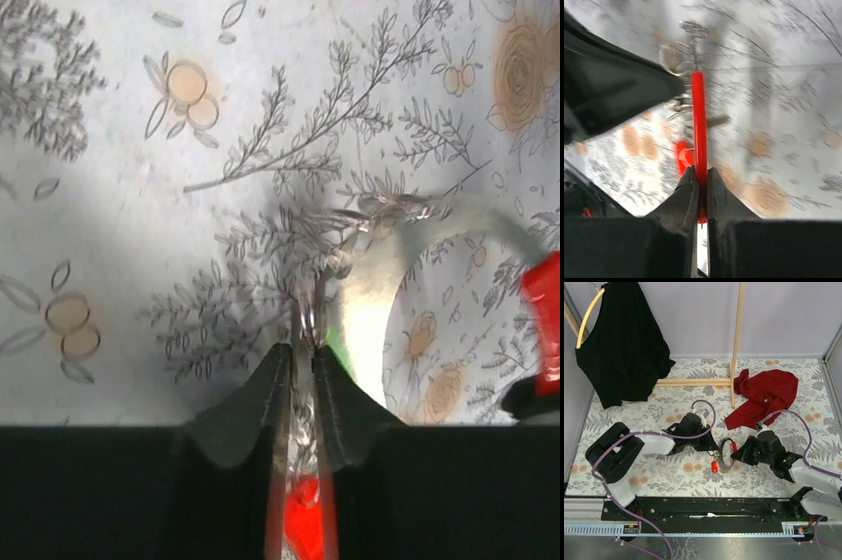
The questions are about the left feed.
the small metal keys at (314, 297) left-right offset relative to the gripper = 0.3 cm to the right
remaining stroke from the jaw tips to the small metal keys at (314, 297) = 2.0 cm
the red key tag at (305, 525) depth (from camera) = 17.9 cm
